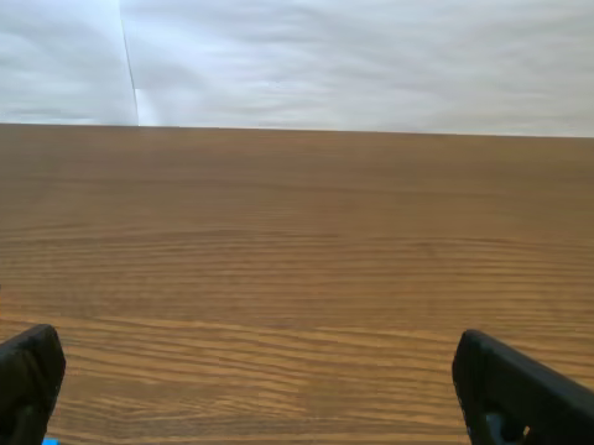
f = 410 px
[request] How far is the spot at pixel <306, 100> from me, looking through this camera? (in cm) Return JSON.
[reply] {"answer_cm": 60.0}
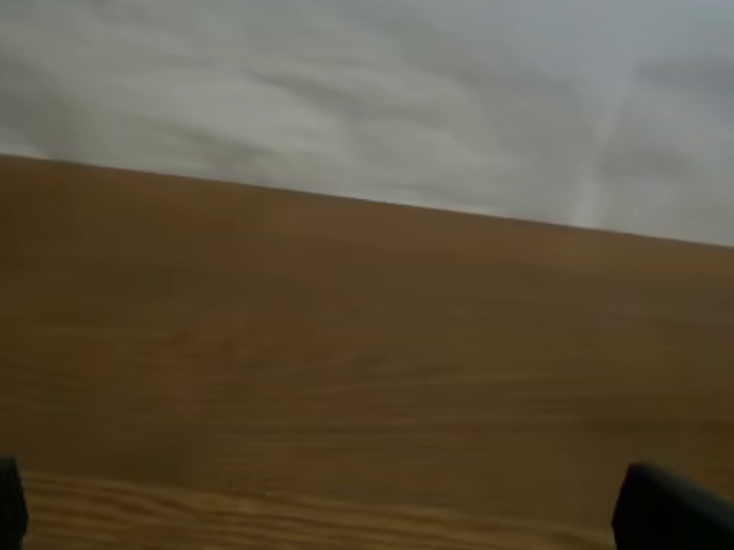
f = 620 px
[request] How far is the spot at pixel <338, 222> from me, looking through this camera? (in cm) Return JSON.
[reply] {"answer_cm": 58.8}
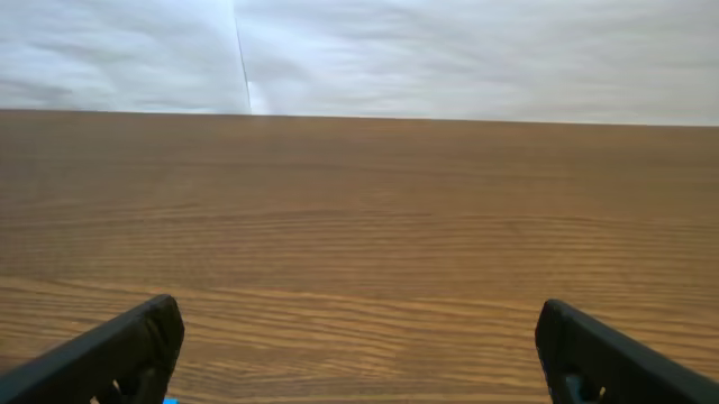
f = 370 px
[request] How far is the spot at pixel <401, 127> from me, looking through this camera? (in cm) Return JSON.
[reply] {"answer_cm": 59.0}
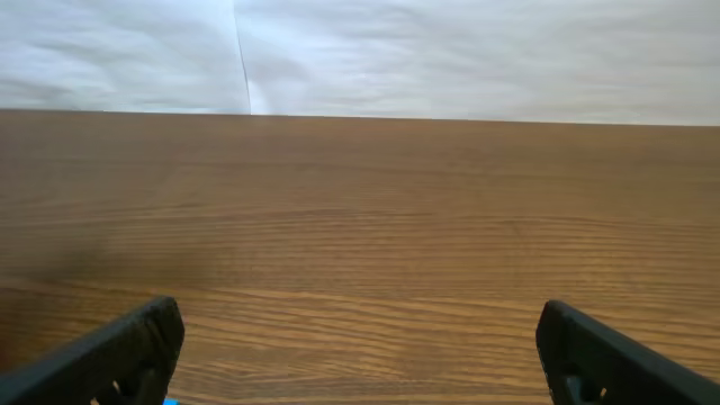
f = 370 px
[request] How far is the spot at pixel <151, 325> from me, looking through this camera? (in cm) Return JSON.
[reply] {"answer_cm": 8.5}
